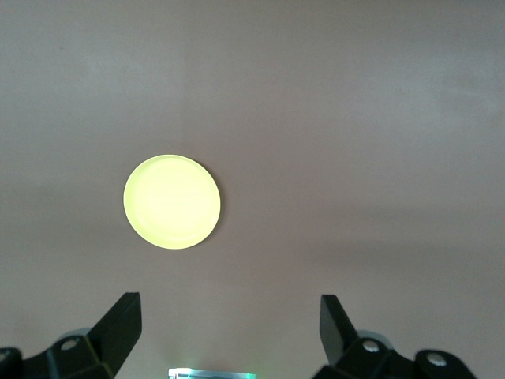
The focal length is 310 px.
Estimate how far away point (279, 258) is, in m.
0.616
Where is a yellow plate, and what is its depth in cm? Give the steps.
Location: (170, 199)
Edges: (124, 201), (219, 201)
Size in pixels = 219 - 124 = 95 px
Real size: about 18.3 cm
Distance = focal length * real size / size in pixels = 310 * 18.3 / 95 = 59.7 cm
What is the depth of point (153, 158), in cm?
56.4
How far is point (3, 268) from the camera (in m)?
0.629
